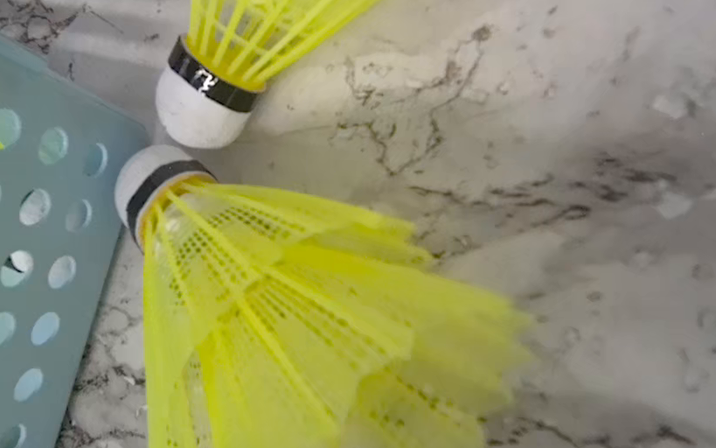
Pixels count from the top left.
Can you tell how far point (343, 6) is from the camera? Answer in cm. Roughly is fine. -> 13 cm
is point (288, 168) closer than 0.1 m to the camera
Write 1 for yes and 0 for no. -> 0
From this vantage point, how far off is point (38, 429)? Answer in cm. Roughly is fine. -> 15 cm
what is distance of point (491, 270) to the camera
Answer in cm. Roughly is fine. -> 14 cm
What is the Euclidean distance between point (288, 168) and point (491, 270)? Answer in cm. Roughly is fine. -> 5 cm
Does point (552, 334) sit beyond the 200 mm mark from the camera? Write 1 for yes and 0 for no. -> 0
